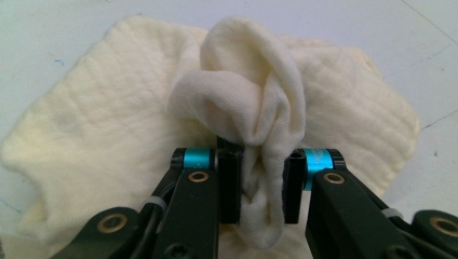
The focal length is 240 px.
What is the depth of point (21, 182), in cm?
9.2
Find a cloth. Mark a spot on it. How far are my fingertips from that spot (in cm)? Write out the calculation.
Where the fingertips would meet: pixel (249, 145), depth: about 11.4 cm
Cloth: pixel (111, 126), depth: about 10.2 cm
Forward = object depth - fingertip depth = 10.2 - 11.4 = -1.2 cm
Right of the fingertips: about -6.1 cm
Down from the fingertips: about -0.9 cm
Straight-line distance = sqrt(forward^2 + right^2 + down^2) = sqrt((-1.2)^2 + (-6.1)^2 + (-0.9)^2) = 6.3 cm
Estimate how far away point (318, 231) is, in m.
0.070
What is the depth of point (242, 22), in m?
0.084
